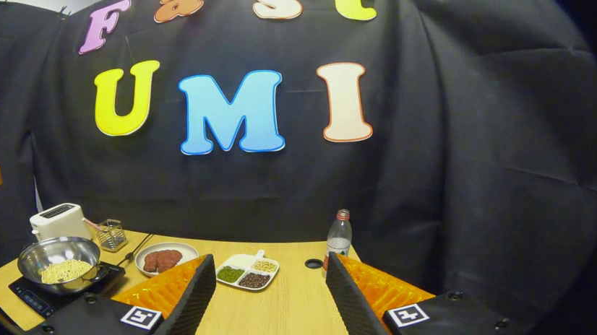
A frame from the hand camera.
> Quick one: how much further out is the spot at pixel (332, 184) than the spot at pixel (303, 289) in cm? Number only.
27.3
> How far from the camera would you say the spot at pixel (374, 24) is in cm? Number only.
68.6
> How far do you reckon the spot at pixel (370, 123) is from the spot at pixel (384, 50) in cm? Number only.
32.1
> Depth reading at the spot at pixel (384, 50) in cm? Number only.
70.6
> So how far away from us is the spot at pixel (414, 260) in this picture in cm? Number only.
77.4
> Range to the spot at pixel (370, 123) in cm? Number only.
75.7
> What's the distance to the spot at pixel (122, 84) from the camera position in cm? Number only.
64.5
